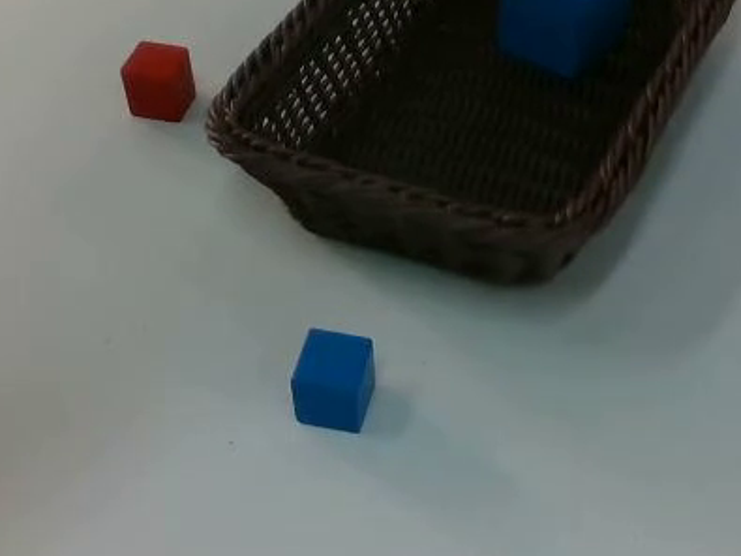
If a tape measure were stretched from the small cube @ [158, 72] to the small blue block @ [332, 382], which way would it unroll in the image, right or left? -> right
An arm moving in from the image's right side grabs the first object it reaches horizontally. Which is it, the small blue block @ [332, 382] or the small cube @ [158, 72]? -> the small blue block
